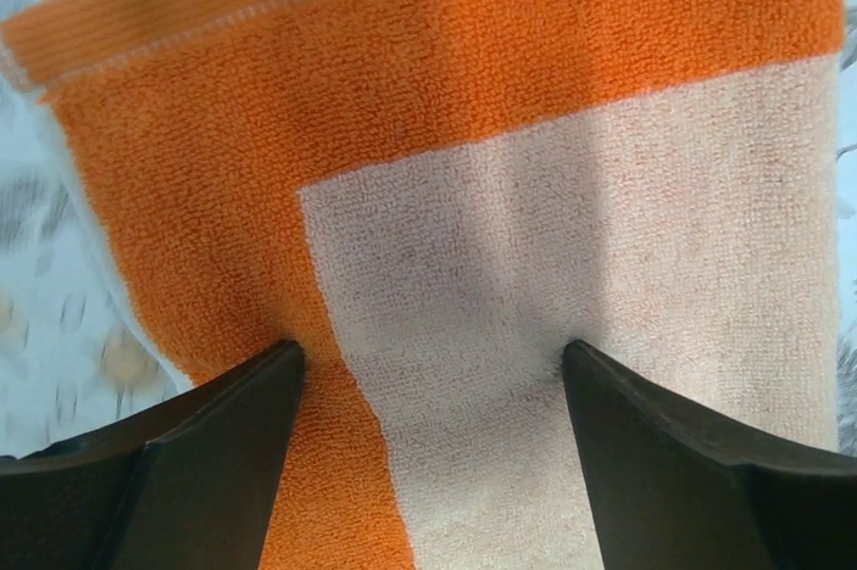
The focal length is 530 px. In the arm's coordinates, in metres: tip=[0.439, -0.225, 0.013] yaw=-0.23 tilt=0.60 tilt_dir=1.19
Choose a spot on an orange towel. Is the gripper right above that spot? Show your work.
Orange towel: at (434, 179)
Where the gripper would land: (432, 349)
Gap right in the image ≈ 0.000 m
Gap up in the image ≈ 0.047 m
Image right, in the arm's axes = (cos(yaw), sin(yaw)) = (cos(-0.23), sin(-0.23)) = (0.974, -0.228)
Image up, in the arm's axes = (-sin(yaw), cos(yaw)) = (0.228, 0.974)
Move = gap right · image right + gap up · image up = 0.000 · (0.974, -0.228) + 0.047 · (0.228, 0.974) = (0.011, 0.046) m
Goal = tip + move = (0.439, -0.225) + (0.011, 0.046) = (0.450, -0.179) m
Distance to move = √(0.011² + 0.046²) = 0.047 m
Lined up (within 0.02 m)? 0.047 ≥ 0.02, so no
